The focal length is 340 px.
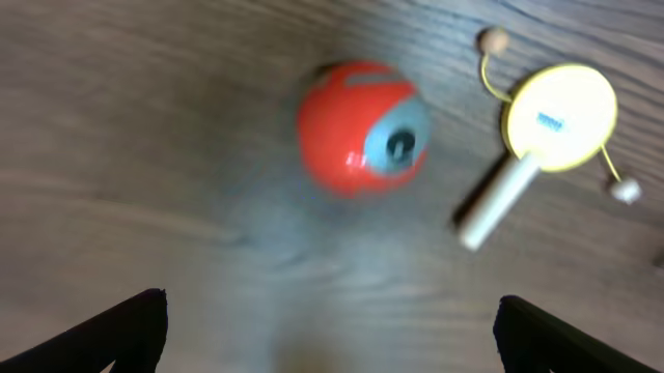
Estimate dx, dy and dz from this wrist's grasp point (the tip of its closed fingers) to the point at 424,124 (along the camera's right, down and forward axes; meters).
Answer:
(0.036, -0.058, 0.037)

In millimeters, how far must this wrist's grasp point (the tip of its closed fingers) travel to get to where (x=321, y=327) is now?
163

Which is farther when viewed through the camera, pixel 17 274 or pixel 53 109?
pixel 17 274

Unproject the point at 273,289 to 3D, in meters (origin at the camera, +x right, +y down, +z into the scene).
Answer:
(-0.042, 0.070, 0.232)

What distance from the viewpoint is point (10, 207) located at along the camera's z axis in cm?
22.1

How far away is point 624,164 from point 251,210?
210mm

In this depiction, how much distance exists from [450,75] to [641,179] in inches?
4.78

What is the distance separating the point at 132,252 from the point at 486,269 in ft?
0.769

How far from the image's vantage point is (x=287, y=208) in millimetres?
205

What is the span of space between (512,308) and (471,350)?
0.599ft

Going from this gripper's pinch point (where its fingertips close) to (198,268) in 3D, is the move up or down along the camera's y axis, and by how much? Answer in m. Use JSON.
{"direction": "down", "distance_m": 0.022}

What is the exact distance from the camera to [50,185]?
21.1 centimetres

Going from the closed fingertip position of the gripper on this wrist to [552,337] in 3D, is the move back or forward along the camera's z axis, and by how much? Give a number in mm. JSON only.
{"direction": "back", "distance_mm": 23}

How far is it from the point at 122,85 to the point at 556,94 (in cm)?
22.3

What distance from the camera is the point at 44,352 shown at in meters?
0.060

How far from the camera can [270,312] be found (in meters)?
0.240

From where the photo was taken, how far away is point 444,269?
0.214m

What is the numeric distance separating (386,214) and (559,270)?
0.115m

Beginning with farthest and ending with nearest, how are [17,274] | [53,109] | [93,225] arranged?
1. [17,274]
2. [93,225]
3. [53,109]

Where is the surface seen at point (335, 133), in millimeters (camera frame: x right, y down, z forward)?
(1, -20, 126)

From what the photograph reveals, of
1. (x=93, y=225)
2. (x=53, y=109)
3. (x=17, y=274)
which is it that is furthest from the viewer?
(x=17, y=274)

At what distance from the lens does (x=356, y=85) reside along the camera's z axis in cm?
12.6

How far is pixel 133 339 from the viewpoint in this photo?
80 millimetres

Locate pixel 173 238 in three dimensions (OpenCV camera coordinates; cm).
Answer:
(-10.6, 3.4, 22.1)

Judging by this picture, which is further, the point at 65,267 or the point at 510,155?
the point at 65,267

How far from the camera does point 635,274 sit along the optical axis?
0.205m

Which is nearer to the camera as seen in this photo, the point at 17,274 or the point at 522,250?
the point at 522,250
